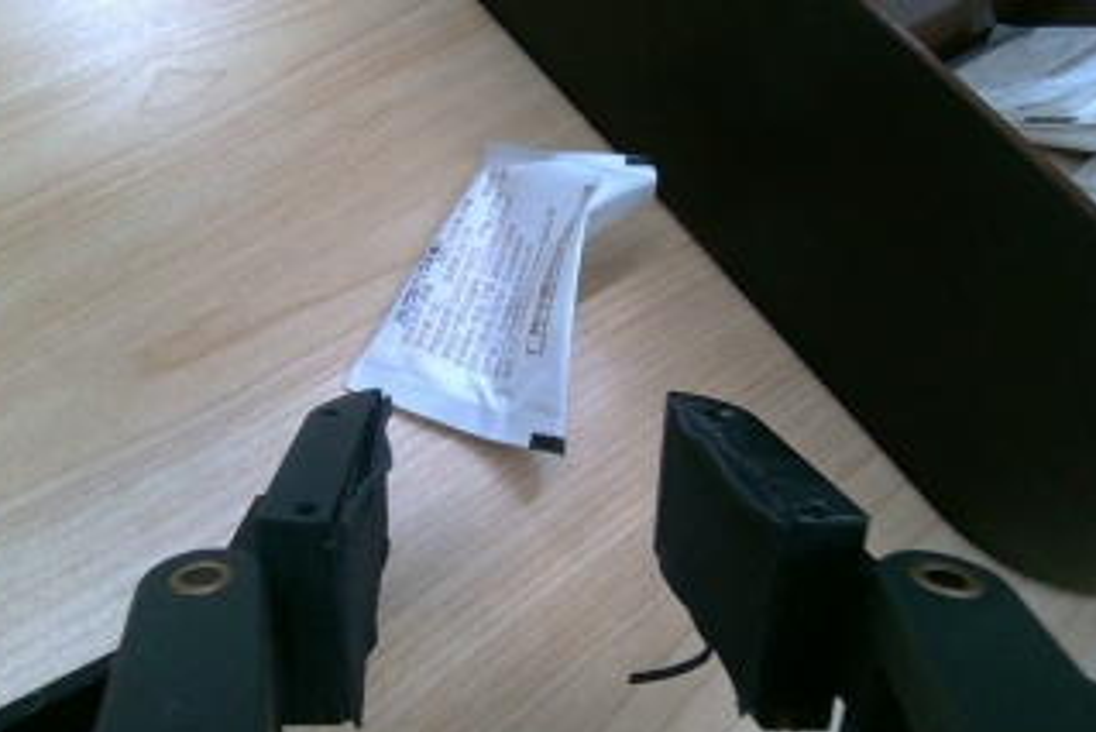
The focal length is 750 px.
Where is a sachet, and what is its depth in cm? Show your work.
Position in the image: (499, 293)
Endpoints: (450, 428), (546, 152)
Span in the image = √((546 − 450)² + (428 − 152)²) = 292 px
Physical span ≈ 6.2 cm
Depth = focal length × physical span ÷ span in the image = 750 × 6.2 ÷ 292 = 15.9 cm
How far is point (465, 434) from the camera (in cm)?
14.8
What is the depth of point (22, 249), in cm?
15.0
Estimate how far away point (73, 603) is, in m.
0.127
